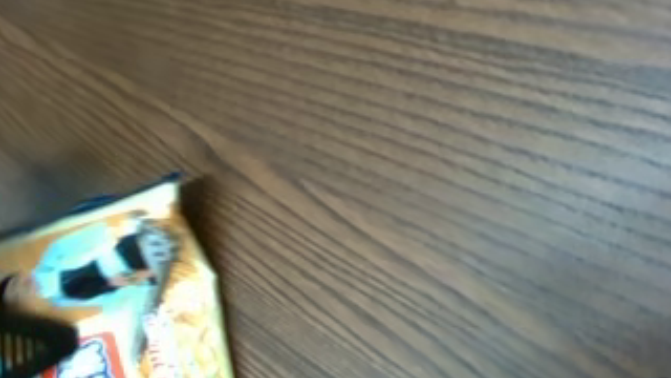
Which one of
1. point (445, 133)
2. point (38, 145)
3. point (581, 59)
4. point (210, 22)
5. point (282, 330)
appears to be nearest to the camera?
point (581, 59)

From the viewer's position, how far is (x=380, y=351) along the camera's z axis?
303 mm

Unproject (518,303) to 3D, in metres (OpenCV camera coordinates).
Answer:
(0.072, 0.045, 0.276)

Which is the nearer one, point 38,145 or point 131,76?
point 131,76

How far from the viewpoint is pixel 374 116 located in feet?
1.012

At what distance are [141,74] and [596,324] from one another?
0.264 meters

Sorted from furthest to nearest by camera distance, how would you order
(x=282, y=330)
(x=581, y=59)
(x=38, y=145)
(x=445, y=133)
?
(x=38, y=145) → (x=282, y=330) → (x=445, y=133) → (x=581, y=59)

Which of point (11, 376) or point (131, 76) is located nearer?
point (11, 376)

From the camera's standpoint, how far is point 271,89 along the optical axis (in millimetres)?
335

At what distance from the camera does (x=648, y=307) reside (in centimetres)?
25.4

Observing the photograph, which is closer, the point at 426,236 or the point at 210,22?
the point at 426,236

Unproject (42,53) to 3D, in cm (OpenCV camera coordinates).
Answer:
(-18.6, -8.6, 41.8)

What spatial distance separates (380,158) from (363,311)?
0.225 ft

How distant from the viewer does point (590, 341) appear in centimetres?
26.3

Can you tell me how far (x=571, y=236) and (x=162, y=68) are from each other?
9.02 inches

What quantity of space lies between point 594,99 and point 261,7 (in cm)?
16.7

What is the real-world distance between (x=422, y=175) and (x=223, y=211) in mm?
108

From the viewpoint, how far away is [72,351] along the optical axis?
13.39 inches

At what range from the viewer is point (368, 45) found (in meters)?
0.312

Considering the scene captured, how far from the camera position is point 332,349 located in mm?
313

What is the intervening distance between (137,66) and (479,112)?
0.654 ft

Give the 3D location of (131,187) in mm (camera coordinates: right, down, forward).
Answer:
(-115, -1, 377)

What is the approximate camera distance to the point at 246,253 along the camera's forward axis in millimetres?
338
